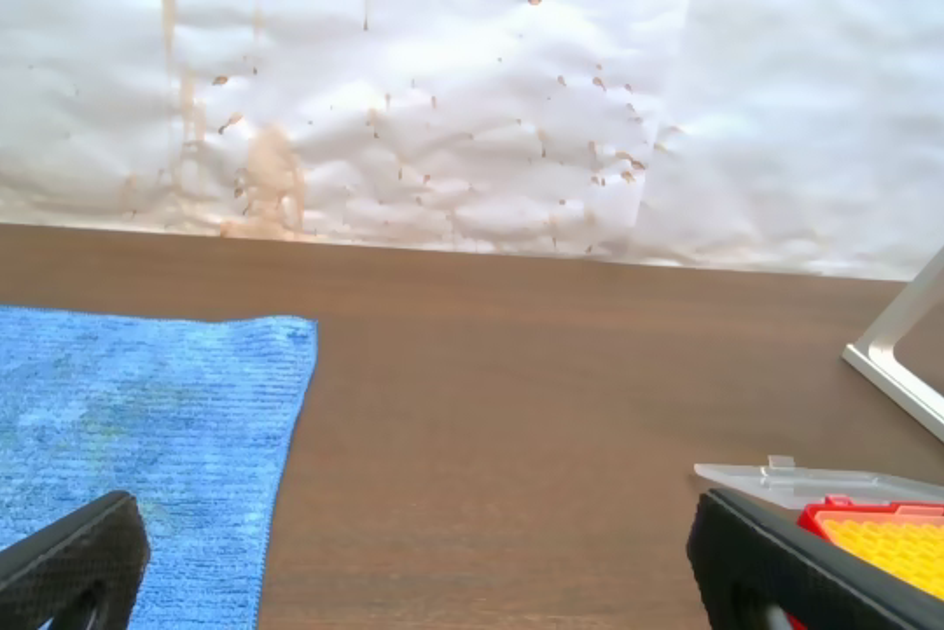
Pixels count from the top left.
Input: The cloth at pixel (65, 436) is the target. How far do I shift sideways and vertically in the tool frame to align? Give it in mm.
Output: The sideways and vertical offset from the gripper's axis to the cloth at pixel (65, 436) is 215 mm left and 140 mm down.
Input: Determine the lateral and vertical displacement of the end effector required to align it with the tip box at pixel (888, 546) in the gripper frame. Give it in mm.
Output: It's 202 mm right and 123 mm down in the gripper's frame.
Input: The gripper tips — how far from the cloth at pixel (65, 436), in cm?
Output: About 31.6 cm.
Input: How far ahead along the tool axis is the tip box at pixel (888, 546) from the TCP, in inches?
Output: The tip box at pixel (888, 546): 4.6 in.
